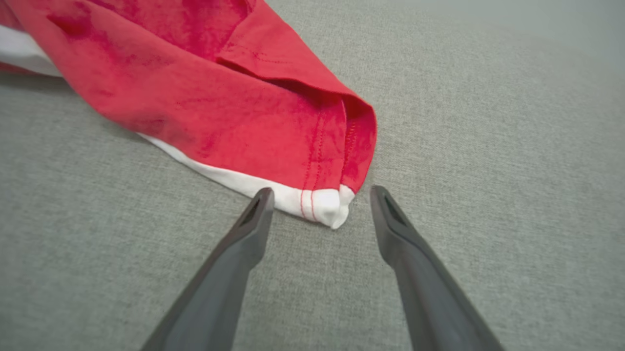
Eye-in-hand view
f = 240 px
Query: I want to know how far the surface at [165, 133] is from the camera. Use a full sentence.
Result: The camera sees the surface at [165, 133] at a depth of 11.6cm.
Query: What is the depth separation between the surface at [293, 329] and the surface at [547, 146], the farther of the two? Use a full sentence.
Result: The camera's distance to the surface at [547, 146] is greater than its distance to the surface at [293, 329] by 6.8cm.
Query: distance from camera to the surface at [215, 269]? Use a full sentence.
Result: In this image, the depth of the surface at [215, 269] is roughly 6.6cm.
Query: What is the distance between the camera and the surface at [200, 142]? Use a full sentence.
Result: From the lens, the surface at [200, 142] is about 11.6cm away.
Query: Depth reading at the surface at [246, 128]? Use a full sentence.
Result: In camera coordinates, the surface at [246, 128] has a depth of 12.6cm.
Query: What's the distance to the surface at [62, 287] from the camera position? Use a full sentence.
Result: The distance from the camera to the surface at [62, 287] is 9.2cm.
